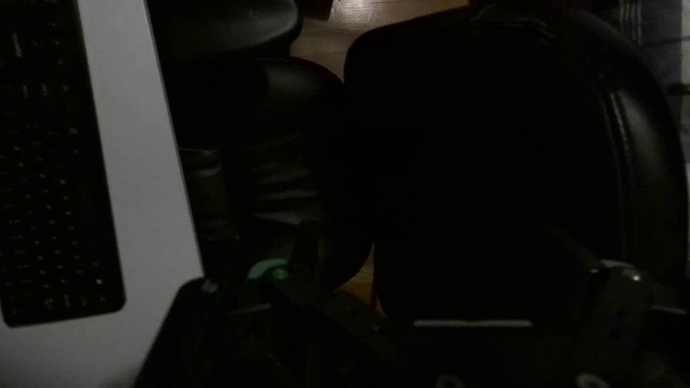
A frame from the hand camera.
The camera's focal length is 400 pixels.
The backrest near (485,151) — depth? 41 centimeters
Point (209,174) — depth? 79 centimeters
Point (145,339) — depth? 54 centimeters
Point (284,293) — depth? 11 centimeters
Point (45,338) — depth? 52 centimeters
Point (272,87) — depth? 74 centimeters
